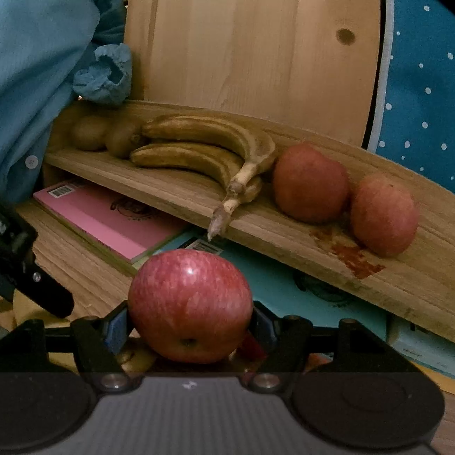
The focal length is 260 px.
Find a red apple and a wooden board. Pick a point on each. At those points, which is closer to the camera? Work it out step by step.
Red apple: at (189, 304), depth: about 10.7 cm
Wooden board: at (251, 63), depth: about 23.1 cm
Depths: 10.7 < 23.1
Closer to the camera: red apple
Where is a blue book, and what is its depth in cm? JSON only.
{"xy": [293, 286], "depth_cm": 20.1}
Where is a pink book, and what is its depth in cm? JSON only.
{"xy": [114, 217], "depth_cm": 27.7}
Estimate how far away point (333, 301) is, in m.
0.188
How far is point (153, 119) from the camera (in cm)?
25.3
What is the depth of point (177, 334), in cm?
11.0
